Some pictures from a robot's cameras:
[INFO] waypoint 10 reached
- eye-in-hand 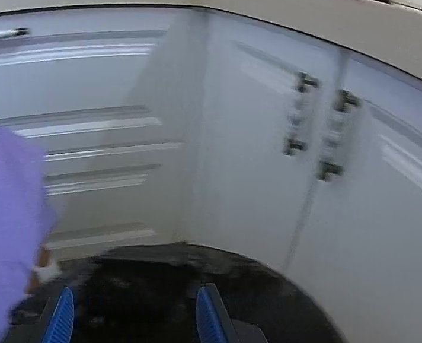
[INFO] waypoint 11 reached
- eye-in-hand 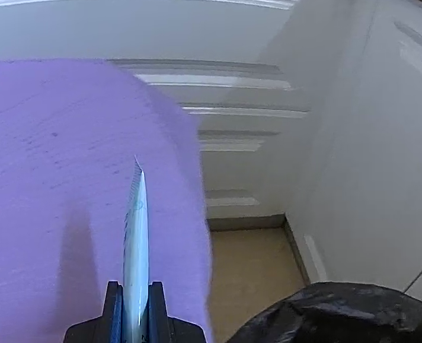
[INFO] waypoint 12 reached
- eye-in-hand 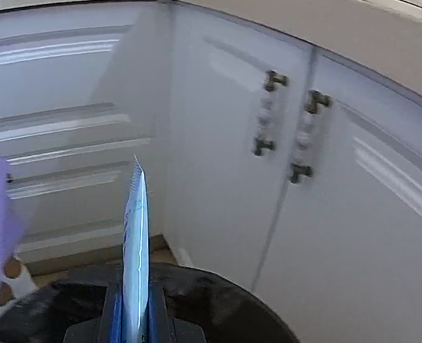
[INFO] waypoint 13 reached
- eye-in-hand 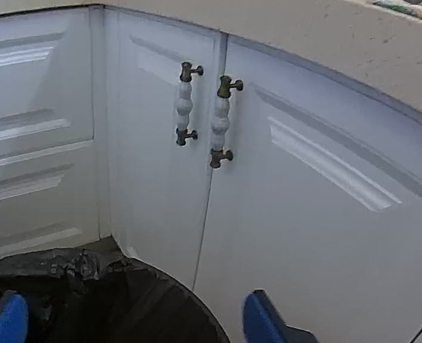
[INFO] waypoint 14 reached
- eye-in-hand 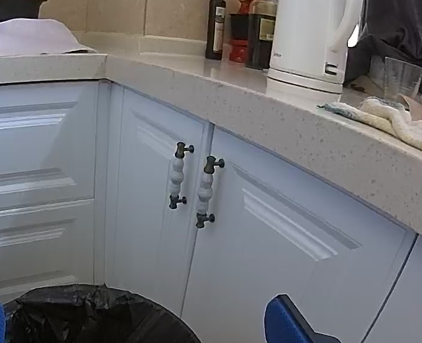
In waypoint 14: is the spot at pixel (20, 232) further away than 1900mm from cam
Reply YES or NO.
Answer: NO
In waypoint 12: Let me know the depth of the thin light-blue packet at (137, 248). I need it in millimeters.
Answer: About 116mm from the camera.
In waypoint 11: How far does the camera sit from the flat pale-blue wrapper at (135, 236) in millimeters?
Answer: That's 121mm.
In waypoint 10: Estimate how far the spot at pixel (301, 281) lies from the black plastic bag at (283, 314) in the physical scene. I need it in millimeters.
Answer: Somewhere around 262mm.
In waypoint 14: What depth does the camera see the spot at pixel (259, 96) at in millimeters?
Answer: The spot at pixel (259, 96) sits about 428mm away.
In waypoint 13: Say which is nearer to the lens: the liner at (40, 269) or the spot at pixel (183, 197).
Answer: It's the liner at (40, 269).
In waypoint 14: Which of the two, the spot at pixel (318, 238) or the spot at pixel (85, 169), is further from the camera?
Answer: The more distant is the spot at pixel (85, 169).
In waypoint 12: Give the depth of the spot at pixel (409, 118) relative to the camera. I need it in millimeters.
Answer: Estimated at 310mm.
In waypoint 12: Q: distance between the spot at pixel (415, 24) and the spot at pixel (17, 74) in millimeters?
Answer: approx 646mm
